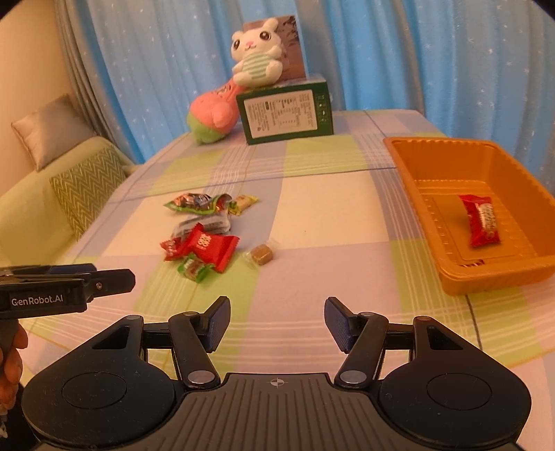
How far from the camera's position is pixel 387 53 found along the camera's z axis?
1.963ft

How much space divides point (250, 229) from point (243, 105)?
332mm

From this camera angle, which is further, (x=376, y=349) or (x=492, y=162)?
(x=492, y=162)

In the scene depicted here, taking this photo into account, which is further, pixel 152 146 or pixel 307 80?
pixel 152 146

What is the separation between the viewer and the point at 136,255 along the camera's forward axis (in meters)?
0.350

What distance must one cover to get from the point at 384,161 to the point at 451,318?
304 millimetres

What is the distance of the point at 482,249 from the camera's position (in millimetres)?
231

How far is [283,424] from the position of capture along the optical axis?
0.042 meters

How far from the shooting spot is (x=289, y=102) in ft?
1.644

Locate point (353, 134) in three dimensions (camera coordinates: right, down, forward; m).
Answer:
(0.171, -0.235, 0.526)

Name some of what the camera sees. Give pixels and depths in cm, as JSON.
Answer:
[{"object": "big red packet", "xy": [207, 247], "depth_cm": 29.7}, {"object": "lone brown cube", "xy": [262, 256], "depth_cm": 28.7}, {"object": "green-wrapped candy", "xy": [193, 270], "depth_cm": 28.6}, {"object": "chevron cushion", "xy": [86, 187], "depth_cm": 99.2}, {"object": "orange tray", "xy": [492, 277], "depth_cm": 14.9}, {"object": "long green packet", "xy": [194, 202], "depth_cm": 38.6}]

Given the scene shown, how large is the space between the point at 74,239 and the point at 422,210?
147.4 cm

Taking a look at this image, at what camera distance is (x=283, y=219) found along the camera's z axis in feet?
1.133

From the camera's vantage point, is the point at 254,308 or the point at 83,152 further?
the point at 83,152

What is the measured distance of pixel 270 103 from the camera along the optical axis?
0.506 m

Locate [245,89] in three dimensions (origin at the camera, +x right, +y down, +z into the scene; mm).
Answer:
(-71, -345, 523)

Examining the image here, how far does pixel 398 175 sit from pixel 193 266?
331 millimetres

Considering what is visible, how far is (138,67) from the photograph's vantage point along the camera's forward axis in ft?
3.023
